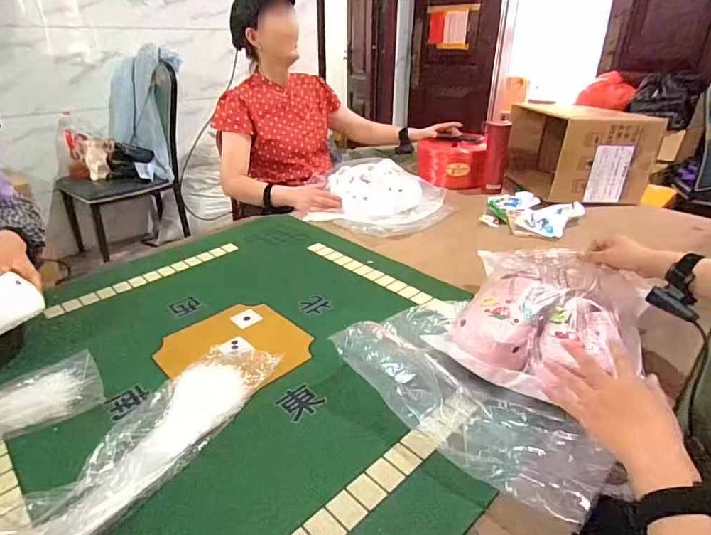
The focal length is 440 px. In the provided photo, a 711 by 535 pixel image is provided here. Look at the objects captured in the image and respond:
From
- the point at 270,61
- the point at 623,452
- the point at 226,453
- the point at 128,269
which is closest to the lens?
the point at 623,452

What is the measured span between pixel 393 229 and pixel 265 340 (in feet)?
1.594

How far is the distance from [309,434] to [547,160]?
133.5 cm

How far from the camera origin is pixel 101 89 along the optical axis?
2369 mm

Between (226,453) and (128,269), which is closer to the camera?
(226,453)

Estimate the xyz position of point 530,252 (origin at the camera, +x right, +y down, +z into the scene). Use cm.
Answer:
(32.8, -2.7, 84.0)

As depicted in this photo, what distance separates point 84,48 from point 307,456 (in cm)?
256.9

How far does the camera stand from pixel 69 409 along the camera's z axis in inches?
23.66

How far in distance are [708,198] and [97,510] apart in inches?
99.21

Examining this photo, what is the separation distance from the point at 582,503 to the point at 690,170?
2.514m

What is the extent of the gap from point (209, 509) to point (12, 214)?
2.596 ft

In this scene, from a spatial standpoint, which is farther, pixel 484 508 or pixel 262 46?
pixel 262 46

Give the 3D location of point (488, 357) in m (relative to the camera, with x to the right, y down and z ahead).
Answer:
(0.181, 0.122, 0.607)

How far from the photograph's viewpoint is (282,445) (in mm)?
557

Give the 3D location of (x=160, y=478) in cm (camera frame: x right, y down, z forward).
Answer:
(-21.9, 23.6, 49.4)

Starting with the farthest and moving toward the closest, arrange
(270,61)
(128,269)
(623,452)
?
1. (270,61)
2. (128,269)
3. (623,452)

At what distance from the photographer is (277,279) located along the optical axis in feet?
3.050

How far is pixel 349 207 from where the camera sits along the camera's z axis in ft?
3.995

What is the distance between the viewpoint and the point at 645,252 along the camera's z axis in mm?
739

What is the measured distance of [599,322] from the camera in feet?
2.044

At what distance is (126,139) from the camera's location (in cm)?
245.7

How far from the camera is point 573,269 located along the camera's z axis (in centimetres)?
72.6

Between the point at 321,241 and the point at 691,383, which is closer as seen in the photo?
the point at 691,383
